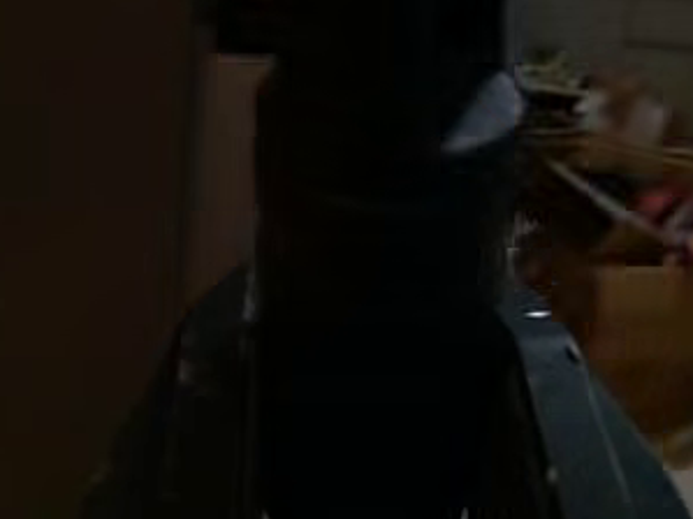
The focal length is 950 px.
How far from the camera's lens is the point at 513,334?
0.086 m

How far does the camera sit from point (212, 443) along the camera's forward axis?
7.8 centimetres

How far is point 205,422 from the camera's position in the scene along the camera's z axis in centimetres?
7.9

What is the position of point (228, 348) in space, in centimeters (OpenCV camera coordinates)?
(-1.1, 0.8, 8.6)

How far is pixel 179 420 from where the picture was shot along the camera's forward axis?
79 millimetres

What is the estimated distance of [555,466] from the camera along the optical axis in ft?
0.245

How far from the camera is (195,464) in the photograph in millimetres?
76

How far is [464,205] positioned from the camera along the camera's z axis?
7.0 centimetres

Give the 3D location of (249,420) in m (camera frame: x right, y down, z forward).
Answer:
(-0.008, 0.013, 0.081)

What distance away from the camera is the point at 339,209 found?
7.0 cm

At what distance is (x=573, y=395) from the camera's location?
3.16 inches
